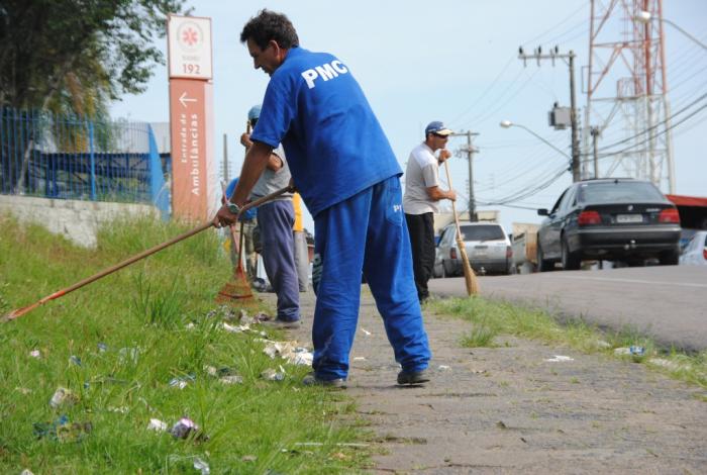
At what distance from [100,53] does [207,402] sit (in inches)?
1526

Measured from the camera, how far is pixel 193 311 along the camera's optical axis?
12.8 meters

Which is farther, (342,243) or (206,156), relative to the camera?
(206,156)

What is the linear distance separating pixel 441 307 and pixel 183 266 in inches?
156

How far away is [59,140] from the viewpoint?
1176 inches

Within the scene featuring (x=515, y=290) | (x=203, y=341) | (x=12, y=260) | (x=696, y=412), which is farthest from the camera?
(x=515, y=290)

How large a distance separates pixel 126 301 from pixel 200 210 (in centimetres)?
1434

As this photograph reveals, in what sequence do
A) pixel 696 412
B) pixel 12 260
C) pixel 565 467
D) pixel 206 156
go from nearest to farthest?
pixel 565 467 → pixel 696 412 → pixel 12 260 → pixel 206 156

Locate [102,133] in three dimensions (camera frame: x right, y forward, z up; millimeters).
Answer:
(-3995, 30588, 1648)

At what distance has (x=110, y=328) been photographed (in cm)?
1123

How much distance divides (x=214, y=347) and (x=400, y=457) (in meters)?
3.99

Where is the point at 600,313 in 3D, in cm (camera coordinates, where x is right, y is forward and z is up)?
(223, 1733, -69)

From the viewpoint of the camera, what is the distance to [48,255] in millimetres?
19718

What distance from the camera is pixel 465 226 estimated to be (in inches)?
2139

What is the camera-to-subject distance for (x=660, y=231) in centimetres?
3373

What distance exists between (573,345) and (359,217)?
11.8ft

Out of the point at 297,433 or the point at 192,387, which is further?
the point at 192,387

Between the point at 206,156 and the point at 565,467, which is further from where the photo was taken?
the point at 206,156

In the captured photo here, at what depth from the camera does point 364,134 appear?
9.39m

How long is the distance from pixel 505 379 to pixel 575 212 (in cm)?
2395

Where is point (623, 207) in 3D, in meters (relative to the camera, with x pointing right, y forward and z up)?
(4.66, 33.13, 0.51)

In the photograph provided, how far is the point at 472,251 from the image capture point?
52102mm

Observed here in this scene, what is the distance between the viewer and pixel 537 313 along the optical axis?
643 inches
